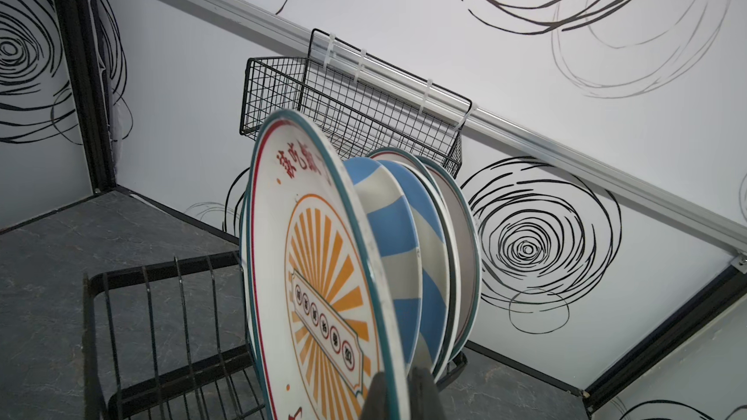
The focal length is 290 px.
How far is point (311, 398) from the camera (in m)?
0.179
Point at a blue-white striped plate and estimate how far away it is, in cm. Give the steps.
Position in the image: (431, 336)
Opposite edges: (409, 168), (440, 353)
Size in pixels = sqrt((440 - 409)^2 + (353 - 168)^2) = 188 px
Real size ≈ 12.4 cm
Depth = focal length * real size / size in pixels = 290 * 12.4 / 188 = 19.1 cm
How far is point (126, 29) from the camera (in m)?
0.539
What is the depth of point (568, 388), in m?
0.671
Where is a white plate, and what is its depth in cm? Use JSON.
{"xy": [326, 338], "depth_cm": 15.8}
